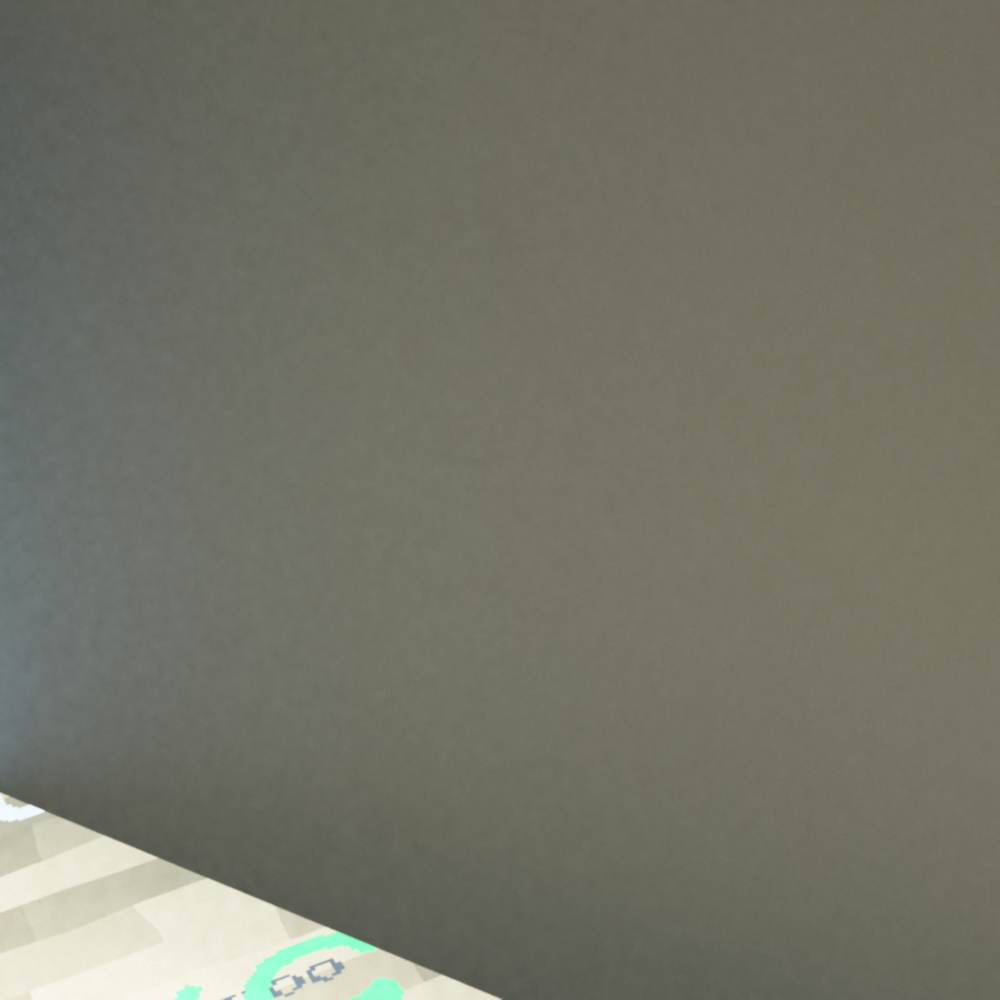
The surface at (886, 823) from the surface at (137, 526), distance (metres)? 0.13 m
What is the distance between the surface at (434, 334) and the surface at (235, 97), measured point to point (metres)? 0.04 m
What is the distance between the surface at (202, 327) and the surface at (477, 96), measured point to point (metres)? 0.07 m
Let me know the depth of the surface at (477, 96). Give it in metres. 0.33 m
